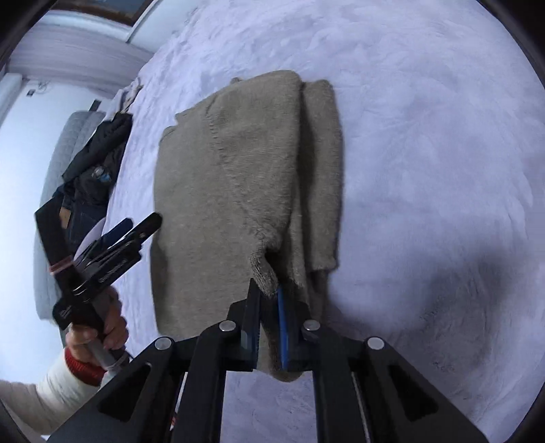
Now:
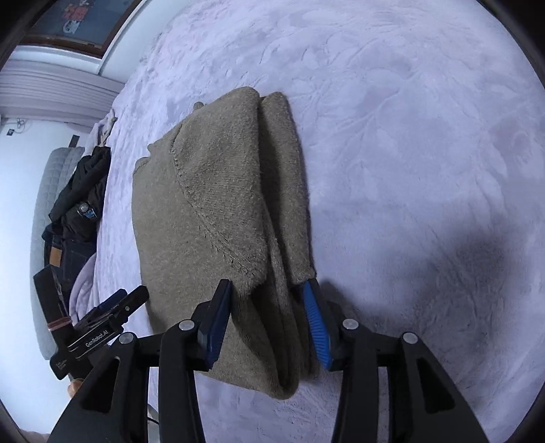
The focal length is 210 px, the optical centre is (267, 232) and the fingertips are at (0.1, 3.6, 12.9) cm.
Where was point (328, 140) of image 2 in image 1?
[372, 136]
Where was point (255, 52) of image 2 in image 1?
[302, 37]
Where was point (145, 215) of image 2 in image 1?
[168, 179]
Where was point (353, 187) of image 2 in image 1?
[391, 186]
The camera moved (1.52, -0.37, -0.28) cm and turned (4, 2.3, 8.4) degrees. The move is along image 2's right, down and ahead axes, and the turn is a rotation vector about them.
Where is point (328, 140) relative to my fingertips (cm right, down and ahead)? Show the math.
Same point in image 1: (372, 136)
Lens distortion: too large to triangulate
Depth by eye ≈ 13.0 cm
Right of the camera ≈ 4.2 cm
Down from the camera ≈ -6.2 cm
From the fingertips = (right, down, depth) - fingertips = (4.2, -6.2, 13.0) - (0.1, 3.6, 12.9) = (4.1, -9.8, 0.1) cm
Between the fingers? no
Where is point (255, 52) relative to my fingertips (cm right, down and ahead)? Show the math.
Same point in image 1: (302, 37)
Lens distortion: too large to triangulate
Depth by eye ≈ 18.3 cm
Right of the camera ≈ -1.5 cm
Down from the camera ≈ -21.5 cm
From the fingertips = (right, down, depth) - fingertips = (-1.5, -21.5, 18.3) - (0.1, 3.6, 12.9) = (-1.6, -25.1, 5.4) cm
Between the fingers? no
